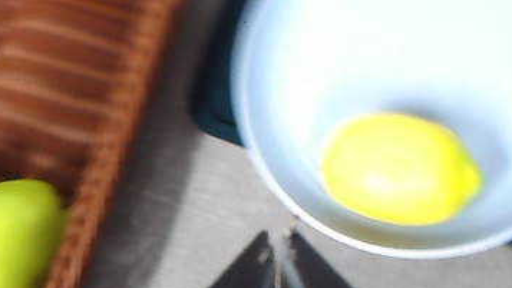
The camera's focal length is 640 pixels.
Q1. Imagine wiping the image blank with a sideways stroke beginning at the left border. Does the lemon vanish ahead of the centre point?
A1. No

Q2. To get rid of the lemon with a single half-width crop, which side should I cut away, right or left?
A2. Right

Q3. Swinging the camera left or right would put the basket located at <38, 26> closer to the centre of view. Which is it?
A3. Left

